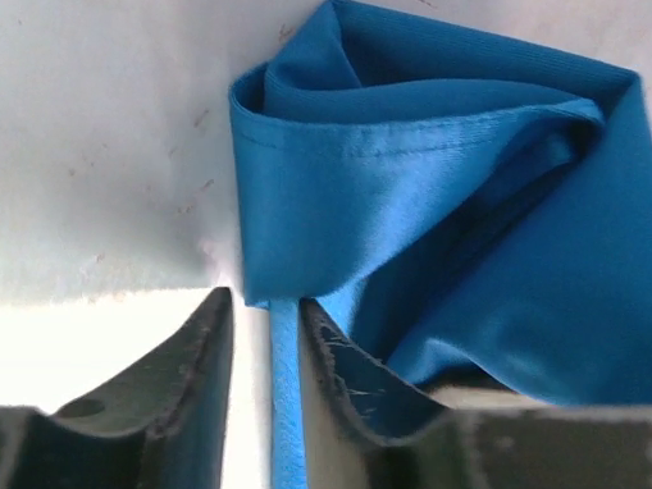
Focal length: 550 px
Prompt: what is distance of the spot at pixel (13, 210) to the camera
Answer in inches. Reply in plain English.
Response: Seen from the camera, the spot at pixel (13, 210) lies at a depth of 4.2 inches.

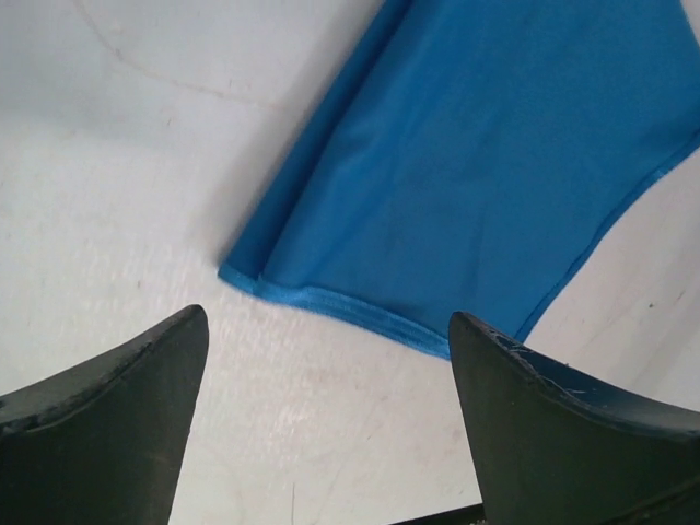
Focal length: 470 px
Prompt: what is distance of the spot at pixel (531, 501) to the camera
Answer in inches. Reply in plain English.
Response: Seen from the camera, the spot at pixel (531, 501) lies at a depth of 3.4 inches.

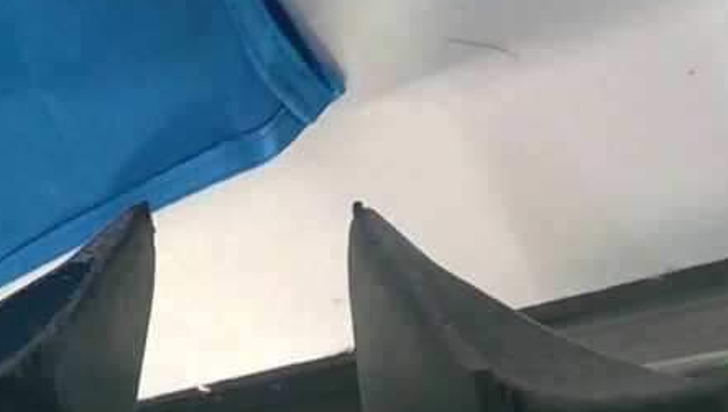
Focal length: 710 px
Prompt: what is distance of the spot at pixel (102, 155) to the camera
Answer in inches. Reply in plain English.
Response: Seen from the camera, the spot at pixel (102, 155) lies at a depth of 7.7 inches.

